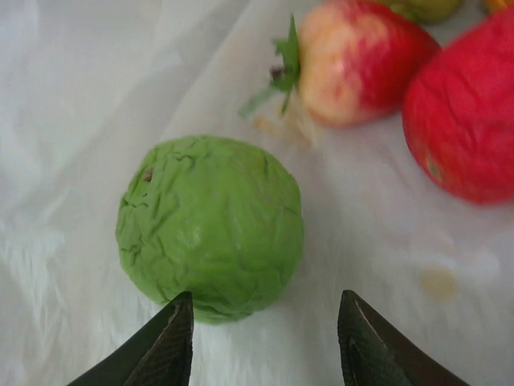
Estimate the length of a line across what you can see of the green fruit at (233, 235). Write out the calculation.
True size ≈ 6.9 cm
Edges: (127, 189), (297, 264)
Apparent size = √((297 − 127)² + (264 − 189)²) = 186 px
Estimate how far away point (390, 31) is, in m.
0.127
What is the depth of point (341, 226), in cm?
14.0
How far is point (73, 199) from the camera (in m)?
0.213
